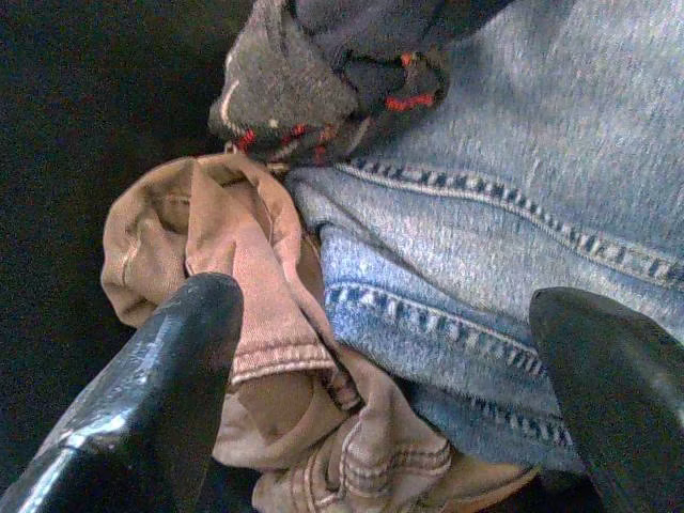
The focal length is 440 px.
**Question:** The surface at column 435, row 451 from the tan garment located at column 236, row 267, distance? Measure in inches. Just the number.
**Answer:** 3.7

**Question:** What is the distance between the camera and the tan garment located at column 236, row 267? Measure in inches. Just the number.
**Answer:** 5.9

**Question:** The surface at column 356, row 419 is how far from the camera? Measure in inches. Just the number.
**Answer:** 5.8

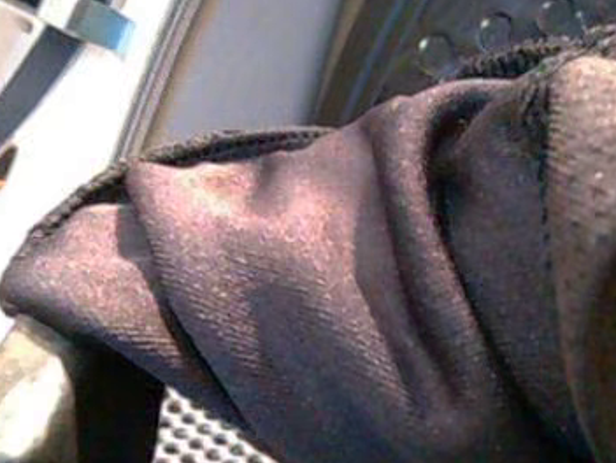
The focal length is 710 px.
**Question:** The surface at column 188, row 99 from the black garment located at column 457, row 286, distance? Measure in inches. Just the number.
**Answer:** 9.0

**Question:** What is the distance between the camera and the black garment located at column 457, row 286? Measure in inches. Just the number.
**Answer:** 2.4

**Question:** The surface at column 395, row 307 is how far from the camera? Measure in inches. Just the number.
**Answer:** 2.5

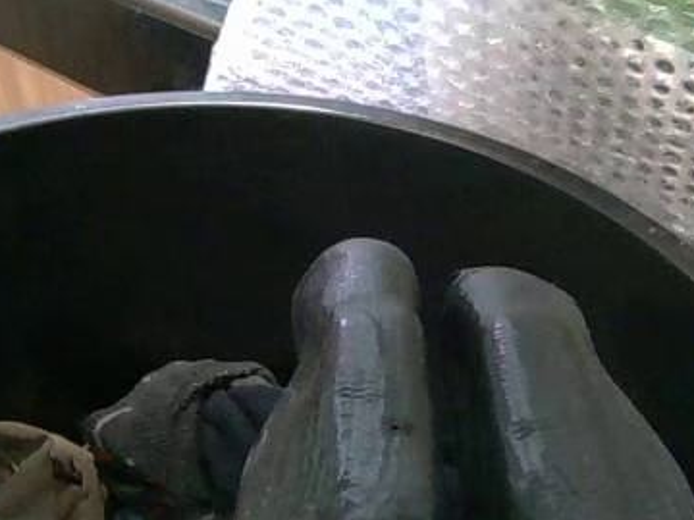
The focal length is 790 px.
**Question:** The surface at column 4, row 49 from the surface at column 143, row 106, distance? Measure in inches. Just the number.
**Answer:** 20.8

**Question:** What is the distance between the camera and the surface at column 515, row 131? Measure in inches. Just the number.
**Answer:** 9.2

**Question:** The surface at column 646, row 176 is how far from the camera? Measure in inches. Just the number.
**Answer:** 8.6

